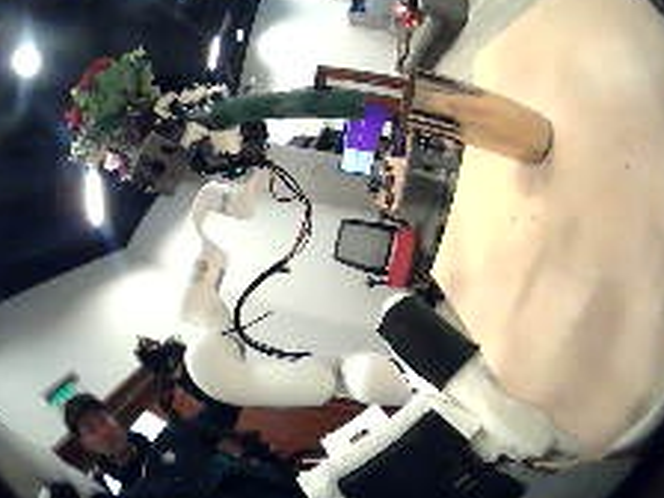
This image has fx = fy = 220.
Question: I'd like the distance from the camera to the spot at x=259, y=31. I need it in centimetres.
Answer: 292.7 centimetres.

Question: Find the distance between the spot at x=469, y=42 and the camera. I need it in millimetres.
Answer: 1480 millimetres.

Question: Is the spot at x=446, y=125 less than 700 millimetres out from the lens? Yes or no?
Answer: Yes.

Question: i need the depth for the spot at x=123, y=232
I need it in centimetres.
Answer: 208.7 centimetres.

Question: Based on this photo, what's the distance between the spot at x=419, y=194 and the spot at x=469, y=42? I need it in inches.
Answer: 69.3 inches.

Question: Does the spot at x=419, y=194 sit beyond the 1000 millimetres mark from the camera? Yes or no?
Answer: Yes.

